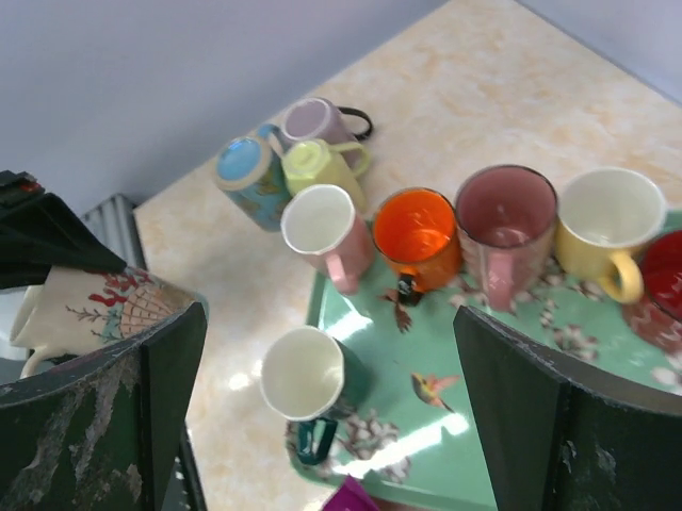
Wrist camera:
Would a gripper entering from the left border of the photo reach the floral mug @ (x=83, y=311) sooner than one entering from the right border?
Answer:
Yes.
If a horizontal line sweeps down the photo from its top edge, which would it touch first, the mauve mug @ (x=505, y=204) or the floral mug @ (x=83, y=311)?
Answer:
The mauve mug.
Would pushing the floral mug @ (x=83, y=311) away from the mauve mug @ (x=505, y=204) send it rightward in this image?
Answer:
No.
